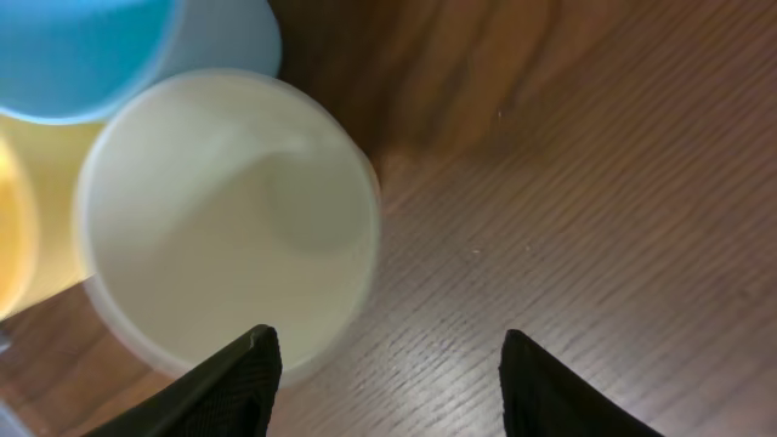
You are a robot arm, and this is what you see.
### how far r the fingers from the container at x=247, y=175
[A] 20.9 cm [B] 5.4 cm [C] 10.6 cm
C

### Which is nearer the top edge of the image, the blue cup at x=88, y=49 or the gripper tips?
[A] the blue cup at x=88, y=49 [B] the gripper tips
A

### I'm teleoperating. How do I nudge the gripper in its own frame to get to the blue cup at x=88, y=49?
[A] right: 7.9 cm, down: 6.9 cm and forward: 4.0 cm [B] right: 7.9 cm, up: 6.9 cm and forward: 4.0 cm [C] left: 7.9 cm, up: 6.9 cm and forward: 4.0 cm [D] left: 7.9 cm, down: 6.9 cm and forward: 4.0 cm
C

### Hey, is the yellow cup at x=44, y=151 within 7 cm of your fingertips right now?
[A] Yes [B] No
B

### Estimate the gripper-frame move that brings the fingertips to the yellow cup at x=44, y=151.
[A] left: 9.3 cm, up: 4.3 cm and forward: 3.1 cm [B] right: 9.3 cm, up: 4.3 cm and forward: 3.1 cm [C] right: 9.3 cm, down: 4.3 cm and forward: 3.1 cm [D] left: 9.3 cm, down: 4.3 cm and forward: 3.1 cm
A

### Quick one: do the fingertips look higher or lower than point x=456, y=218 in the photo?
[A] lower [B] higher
A

